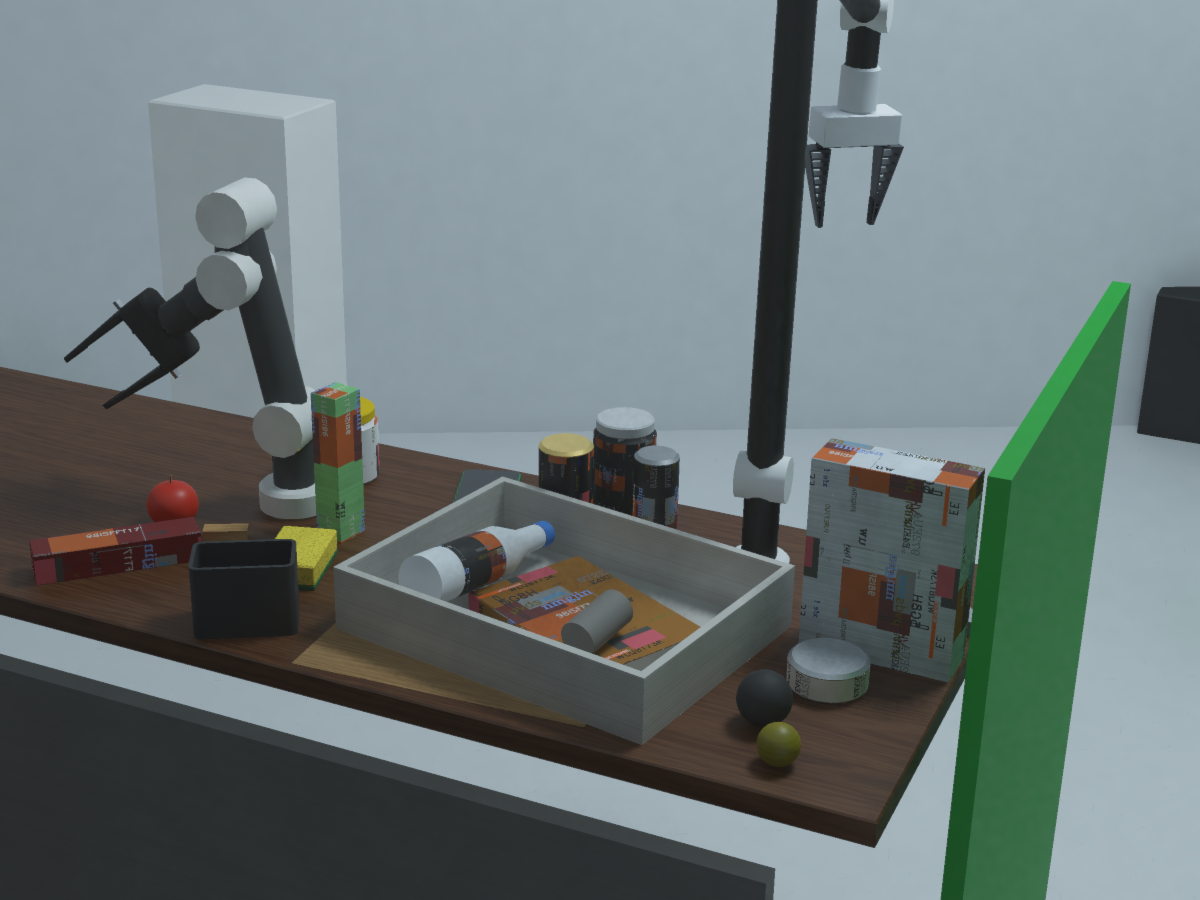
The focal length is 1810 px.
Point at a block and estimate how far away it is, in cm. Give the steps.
Location: (225, 532)
Endpoints: (203, 533), (248, 531)
Apparent size = √((248 - 203)² + (533 - 531)²) = 45 px
True size ≈ 5.3 cm
Distance = focal length × true size / apparent size = 1810 × 5.3 / 45 = 213.2 cm
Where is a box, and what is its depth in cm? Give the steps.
Location: (891, 555)
Endpoints: (876, 664), (899, 451)
Apparent size = √((899 - 876)² + (664 - 451)²) = 214 px
True size ≈ 23.1 cm
Distance = focal length × true size / apparent size = 1810 × 23.1 / 214 = 195.4 cm
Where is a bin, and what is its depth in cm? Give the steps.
Location: (244, 588)
Endpoints: (190, 590), (298, 586)
Apparent size = √((298 - 190)² + (590 - 586)²) = 108 px
True size ≈ 11.4 cm
Distance = focal length × true size / apparent size = 1810 × 11.4 / 108 = 191.1 cm
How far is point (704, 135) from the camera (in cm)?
432.4
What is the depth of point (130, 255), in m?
4.34
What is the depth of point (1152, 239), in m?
4.51
